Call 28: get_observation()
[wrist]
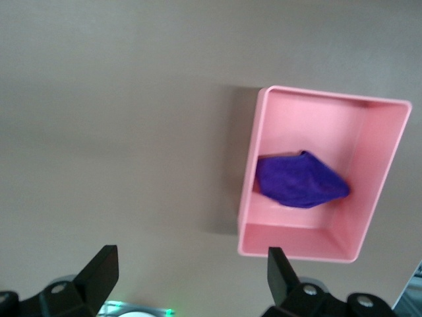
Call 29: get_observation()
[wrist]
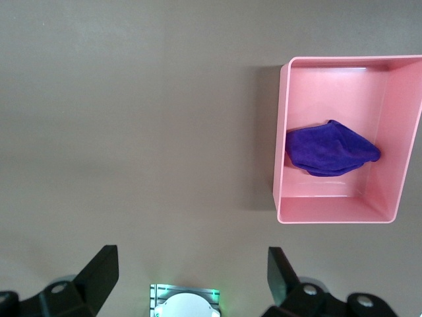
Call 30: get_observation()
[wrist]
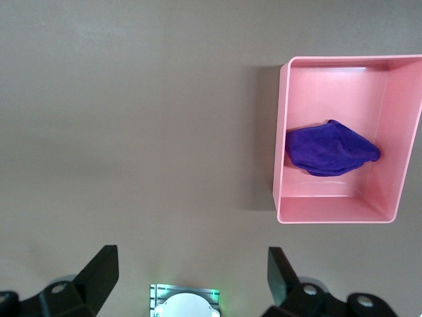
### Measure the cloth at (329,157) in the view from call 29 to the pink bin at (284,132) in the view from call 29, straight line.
I get 14.0 cm.

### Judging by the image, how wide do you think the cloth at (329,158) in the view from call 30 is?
Somewhere near 12.0 cm.

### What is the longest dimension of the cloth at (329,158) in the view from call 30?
17.1 cm end to end.

